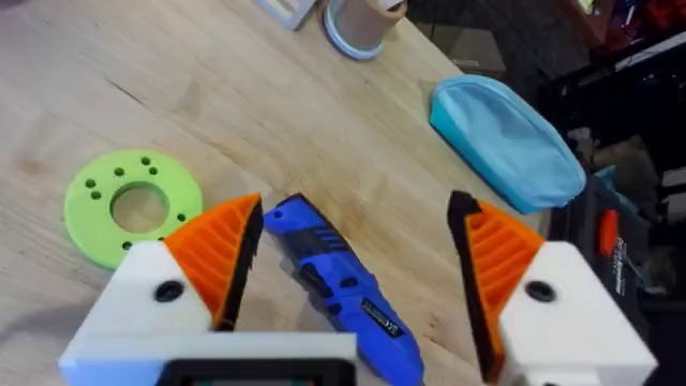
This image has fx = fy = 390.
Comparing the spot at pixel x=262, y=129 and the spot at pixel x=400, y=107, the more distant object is the spot at pixel x=400, y=107.
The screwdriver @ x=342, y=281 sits 0.33 m from the camera.
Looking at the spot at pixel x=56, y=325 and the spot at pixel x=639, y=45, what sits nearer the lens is the spot at pixel x=56, y=325.
